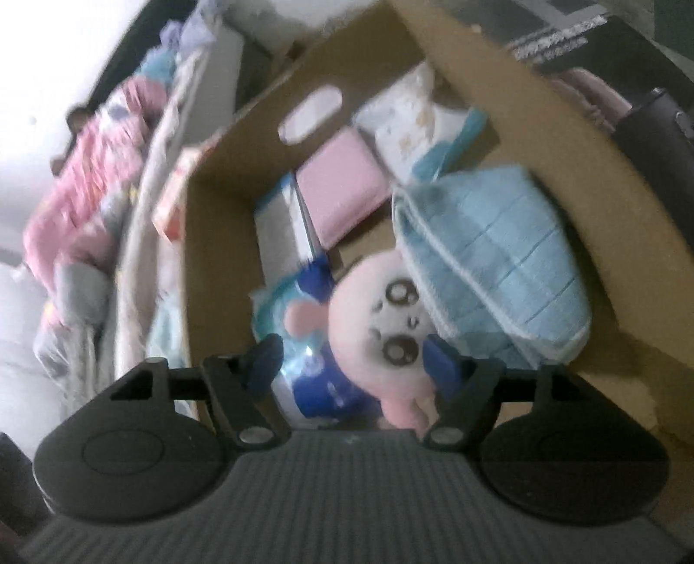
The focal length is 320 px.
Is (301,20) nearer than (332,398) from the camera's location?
No

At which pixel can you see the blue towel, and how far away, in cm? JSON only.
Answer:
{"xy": [499, 256], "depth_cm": 14.9}

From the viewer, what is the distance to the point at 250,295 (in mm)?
307

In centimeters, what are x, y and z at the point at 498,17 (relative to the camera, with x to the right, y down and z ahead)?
(19.9, -34.7, 31.0)

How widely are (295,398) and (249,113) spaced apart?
10.28 inches

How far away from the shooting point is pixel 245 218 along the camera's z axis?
35.5cm

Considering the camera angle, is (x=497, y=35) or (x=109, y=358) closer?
(x=497, y=35)

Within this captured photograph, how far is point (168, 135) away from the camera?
0.751 meters

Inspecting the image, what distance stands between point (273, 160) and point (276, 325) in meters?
0.183

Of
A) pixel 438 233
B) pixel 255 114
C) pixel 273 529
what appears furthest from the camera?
pixel 255 114

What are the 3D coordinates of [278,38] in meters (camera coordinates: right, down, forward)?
(-0.411, -1.267, 1.410)

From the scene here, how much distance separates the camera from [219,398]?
0.220 ft

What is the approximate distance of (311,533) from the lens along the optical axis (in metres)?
0.035

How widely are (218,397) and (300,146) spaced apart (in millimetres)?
303

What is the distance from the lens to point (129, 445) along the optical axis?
45 mm

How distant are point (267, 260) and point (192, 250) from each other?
0.085 m

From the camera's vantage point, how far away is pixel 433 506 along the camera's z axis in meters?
0.040

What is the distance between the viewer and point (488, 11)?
0.321m
